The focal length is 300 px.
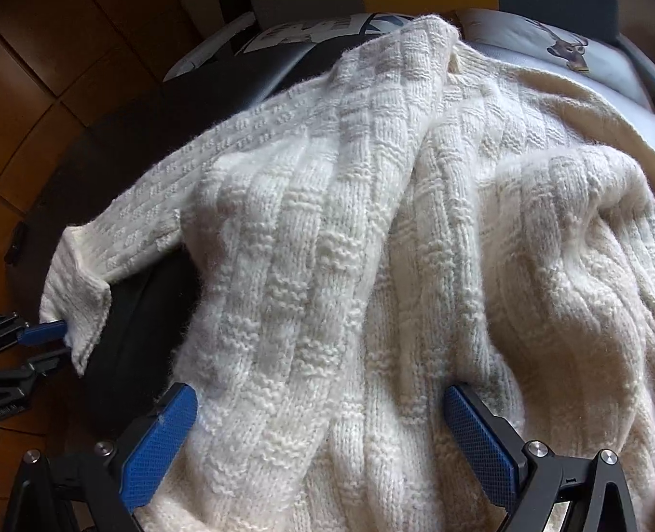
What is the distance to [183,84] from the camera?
455 mm

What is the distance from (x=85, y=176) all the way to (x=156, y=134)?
22.1 cm

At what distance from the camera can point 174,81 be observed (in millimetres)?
492

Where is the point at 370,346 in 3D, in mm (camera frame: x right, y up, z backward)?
(19, -35, -127)

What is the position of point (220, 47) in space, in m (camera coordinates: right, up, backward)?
(-0.316, 0.686, -0.688)

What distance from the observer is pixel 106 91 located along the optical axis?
0.776 m

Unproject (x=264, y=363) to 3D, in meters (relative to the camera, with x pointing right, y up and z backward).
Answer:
(-0.025, -0.039, -0.112)

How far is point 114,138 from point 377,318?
63.8 cm

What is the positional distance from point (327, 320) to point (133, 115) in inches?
25.77

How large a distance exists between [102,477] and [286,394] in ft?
0.249

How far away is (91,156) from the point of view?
0.464 m

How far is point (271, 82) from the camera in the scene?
0.334 metres

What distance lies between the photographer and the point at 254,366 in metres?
0.112

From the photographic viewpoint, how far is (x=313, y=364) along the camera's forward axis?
4.38 inches

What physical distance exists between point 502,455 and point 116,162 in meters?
0.561

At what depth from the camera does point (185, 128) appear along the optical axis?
0.342 metres

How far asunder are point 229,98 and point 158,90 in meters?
0.332

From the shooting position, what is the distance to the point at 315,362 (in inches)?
4.38
